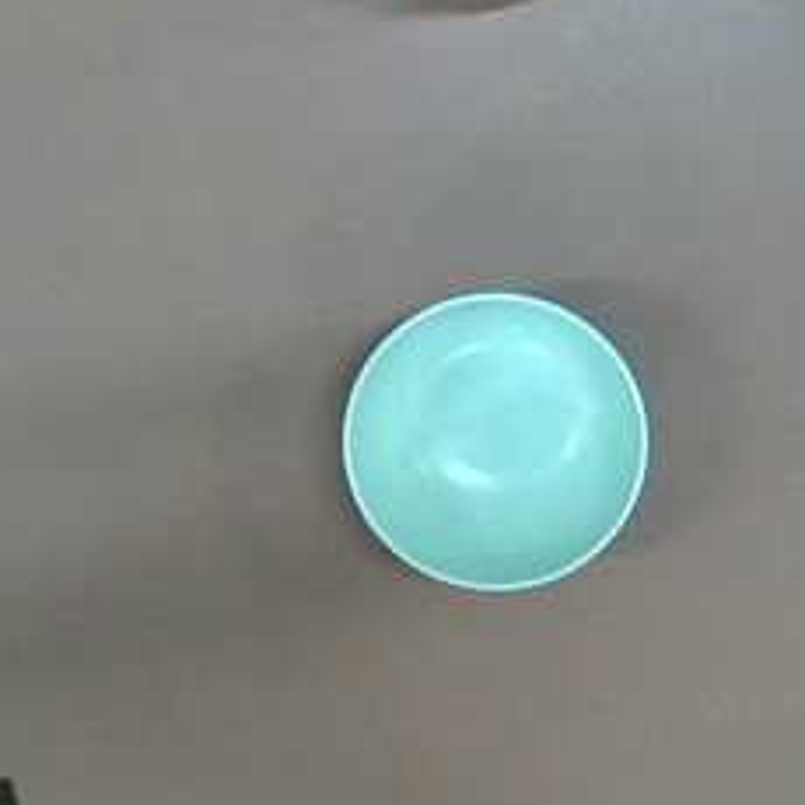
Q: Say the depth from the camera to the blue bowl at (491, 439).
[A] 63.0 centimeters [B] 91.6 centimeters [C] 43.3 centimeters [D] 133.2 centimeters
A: A
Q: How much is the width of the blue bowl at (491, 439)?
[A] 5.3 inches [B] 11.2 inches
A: A
